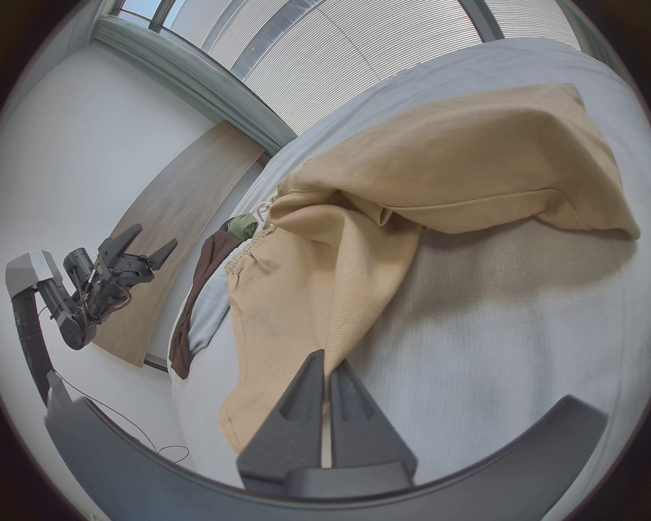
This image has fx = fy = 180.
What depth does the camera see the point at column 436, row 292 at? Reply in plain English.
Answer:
Depth: 96 mm.
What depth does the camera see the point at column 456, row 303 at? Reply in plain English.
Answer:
Depth: 86 mm.
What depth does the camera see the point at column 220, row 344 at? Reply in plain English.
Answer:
Depth: 260 mm.
